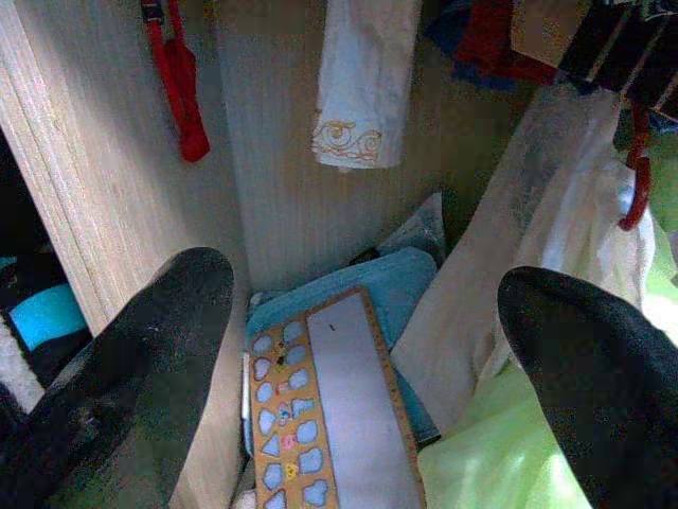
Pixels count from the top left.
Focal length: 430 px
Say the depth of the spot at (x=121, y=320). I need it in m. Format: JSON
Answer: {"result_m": 0.069}
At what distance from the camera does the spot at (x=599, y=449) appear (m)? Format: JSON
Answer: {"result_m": 0.070}
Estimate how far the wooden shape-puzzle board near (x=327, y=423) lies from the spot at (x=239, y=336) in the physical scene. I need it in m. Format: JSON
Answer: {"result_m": 0.194}
